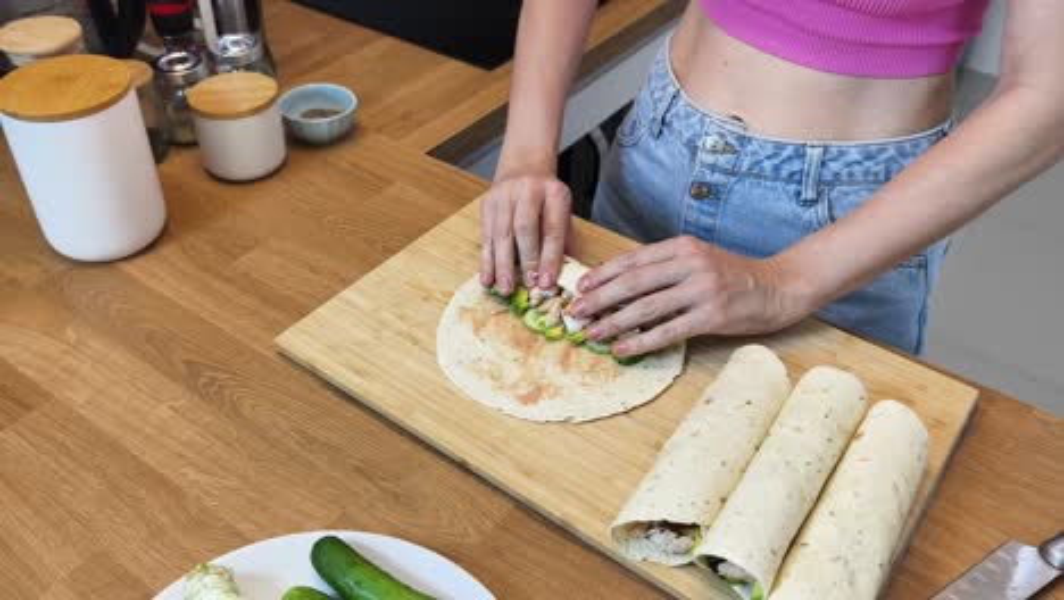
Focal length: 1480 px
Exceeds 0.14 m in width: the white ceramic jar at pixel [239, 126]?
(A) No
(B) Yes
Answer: (A) No
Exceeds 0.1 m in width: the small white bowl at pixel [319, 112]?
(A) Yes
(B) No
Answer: (B) No
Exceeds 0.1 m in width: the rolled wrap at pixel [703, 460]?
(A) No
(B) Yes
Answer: (A) No
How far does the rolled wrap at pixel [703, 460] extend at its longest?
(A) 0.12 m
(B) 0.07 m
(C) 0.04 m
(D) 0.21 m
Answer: (D) 0.21 m
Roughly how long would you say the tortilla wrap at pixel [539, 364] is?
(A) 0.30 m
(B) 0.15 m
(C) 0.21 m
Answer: (C) 0.21 m
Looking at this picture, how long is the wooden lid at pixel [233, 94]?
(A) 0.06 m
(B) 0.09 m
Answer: (B) 0.09 m
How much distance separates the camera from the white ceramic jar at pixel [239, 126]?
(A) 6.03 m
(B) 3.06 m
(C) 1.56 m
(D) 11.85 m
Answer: (C) 1.56 m
